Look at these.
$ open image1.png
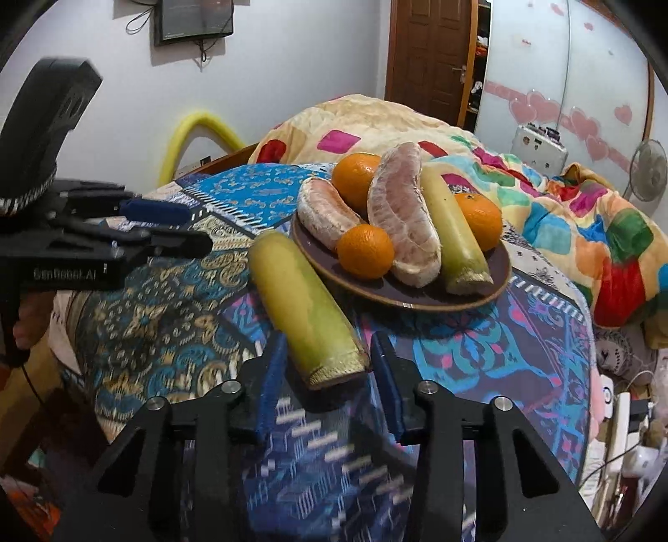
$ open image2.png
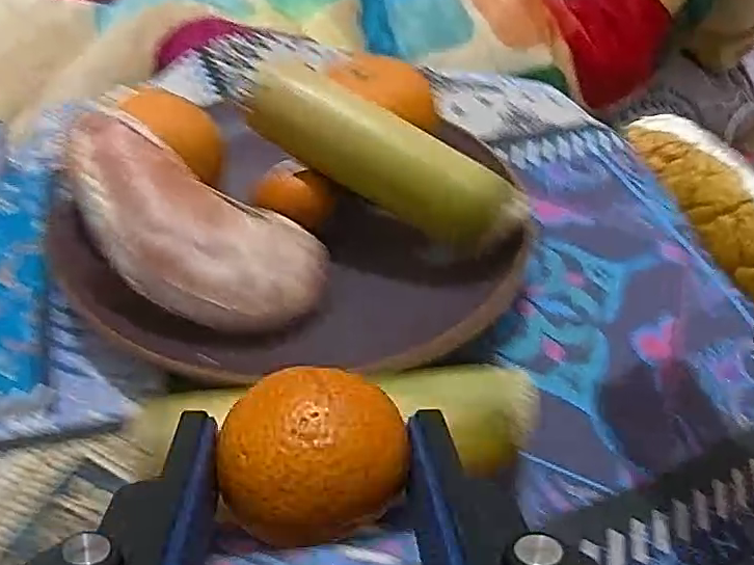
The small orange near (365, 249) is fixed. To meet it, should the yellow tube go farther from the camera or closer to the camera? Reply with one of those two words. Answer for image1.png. Closer.
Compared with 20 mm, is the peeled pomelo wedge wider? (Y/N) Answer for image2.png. Y.
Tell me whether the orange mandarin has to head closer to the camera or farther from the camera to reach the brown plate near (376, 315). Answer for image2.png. Farther.
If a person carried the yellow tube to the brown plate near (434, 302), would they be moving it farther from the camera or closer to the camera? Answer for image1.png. Closer.
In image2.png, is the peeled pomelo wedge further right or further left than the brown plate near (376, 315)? Left.
